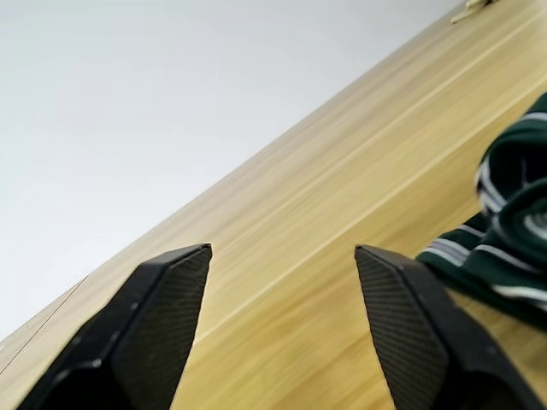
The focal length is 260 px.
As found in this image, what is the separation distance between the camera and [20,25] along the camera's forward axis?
0.408m

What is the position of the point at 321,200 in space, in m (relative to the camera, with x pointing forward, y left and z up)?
(0.264, -0.045, 0.021)

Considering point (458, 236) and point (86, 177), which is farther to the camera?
point (86, 177)

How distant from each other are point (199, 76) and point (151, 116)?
124mm

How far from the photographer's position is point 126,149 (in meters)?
0.521

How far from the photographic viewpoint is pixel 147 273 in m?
0.067

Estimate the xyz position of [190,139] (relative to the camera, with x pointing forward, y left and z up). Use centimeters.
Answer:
(55.0, 18.5, 17.3)

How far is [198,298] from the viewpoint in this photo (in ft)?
0.294

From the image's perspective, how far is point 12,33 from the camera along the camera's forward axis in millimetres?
409

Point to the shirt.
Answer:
(513, 213)

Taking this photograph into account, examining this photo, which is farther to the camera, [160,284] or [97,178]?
[97,178]

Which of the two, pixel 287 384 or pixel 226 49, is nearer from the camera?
pixel 287 384

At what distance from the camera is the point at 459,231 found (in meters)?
0.125

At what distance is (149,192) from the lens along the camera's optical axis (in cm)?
56.1

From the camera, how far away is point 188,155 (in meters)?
0.559

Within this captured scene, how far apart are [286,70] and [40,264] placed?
67.3cm

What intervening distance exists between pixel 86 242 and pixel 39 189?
0.134 meters

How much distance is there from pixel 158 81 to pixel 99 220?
1.029ft
